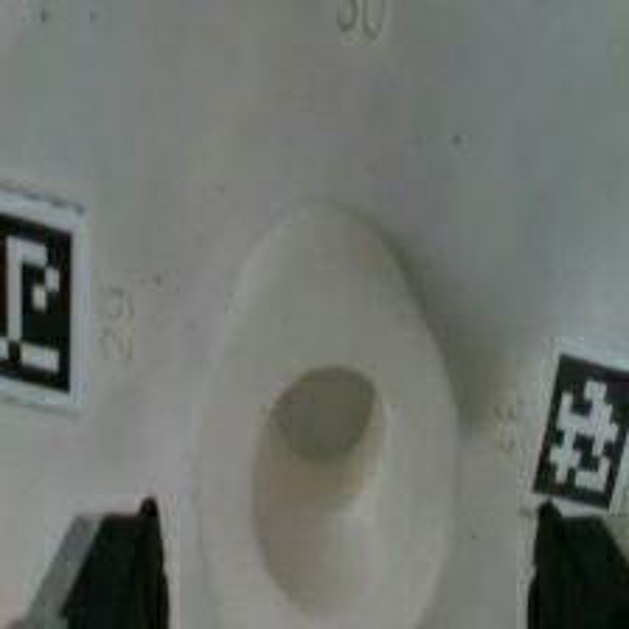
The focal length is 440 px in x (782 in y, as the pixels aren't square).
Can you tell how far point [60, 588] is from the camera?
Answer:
Around 6.7 cm.
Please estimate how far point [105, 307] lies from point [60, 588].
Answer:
About 3.5 cm.
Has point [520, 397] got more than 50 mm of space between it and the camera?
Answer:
yes
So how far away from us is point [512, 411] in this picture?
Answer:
Roughly 9.9 cm from the viewpoint.
